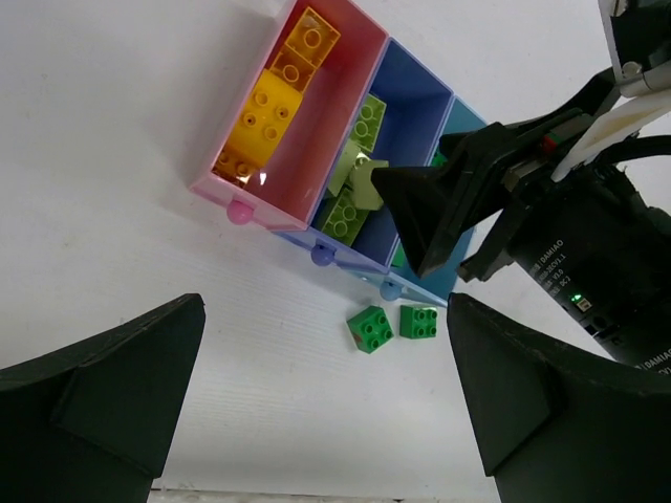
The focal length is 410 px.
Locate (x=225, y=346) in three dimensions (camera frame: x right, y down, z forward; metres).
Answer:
(-0.091, 0.072, 0.329)

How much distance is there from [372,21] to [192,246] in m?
0.216

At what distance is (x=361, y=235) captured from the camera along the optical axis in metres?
0.364

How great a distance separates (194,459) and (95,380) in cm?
27.5

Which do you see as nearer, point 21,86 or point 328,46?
point 21,86

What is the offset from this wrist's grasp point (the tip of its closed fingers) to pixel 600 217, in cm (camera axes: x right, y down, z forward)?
(11.7, -3.3, 2.4)

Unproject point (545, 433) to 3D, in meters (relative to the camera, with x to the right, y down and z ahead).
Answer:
(0.040, 0.034, 0.079)

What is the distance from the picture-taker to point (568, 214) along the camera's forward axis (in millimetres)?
179

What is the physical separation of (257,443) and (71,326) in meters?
0.172

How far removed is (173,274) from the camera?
30.8 centimetres

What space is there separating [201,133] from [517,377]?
0.962ft

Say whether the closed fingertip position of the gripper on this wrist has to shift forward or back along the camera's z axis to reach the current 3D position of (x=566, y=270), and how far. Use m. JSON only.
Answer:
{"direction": "forward", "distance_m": 0.032}

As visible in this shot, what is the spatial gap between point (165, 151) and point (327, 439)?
0.933ft

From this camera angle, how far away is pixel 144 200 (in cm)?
29.7

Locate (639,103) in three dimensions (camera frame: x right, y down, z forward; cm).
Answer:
(11.0, -5.6, 14.8)

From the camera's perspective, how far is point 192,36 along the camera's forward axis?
30.9 cm

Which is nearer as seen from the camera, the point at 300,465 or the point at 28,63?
the point at 28,63

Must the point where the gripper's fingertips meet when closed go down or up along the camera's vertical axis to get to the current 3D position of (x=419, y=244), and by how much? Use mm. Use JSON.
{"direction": "up", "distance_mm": 24}

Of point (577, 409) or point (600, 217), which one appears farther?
point (600, 217)

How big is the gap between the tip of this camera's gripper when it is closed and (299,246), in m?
0.212

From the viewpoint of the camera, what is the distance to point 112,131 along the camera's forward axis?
0.937 feet

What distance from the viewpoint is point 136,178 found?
0.294 m

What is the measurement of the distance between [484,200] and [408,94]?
0.735 ft

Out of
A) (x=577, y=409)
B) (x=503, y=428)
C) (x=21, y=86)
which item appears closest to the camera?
(x=577, y=409)

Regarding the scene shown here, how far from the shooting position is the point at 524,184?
16.3 cm

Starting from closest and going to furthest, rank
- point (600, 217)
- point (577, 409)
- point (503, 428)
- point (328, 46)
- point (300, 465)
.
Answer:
point (577, 409) < point (503, 428) < point (600, 217) < point (328, 46) < point (300, 465)

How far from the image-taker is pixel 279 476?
1.168 feet
